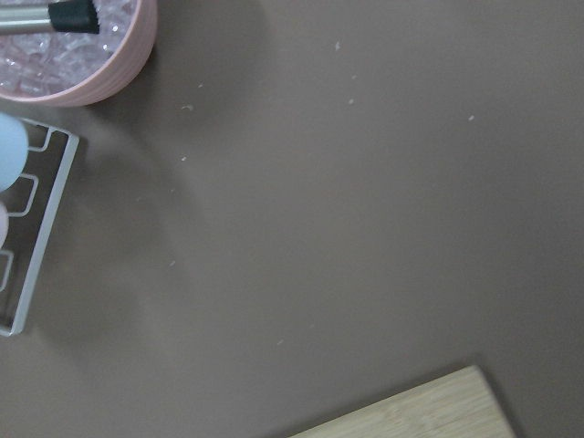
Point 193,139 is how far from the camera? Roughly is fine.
45 centimetres
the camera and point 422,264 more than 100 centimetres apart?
no
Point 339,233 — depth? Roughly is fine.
42 centimetres
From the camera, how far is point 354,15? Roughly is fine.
44 centimetres
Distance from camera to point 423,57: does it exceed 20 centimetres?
yes
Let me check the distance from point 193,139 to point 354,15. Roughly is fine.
21 centimetres
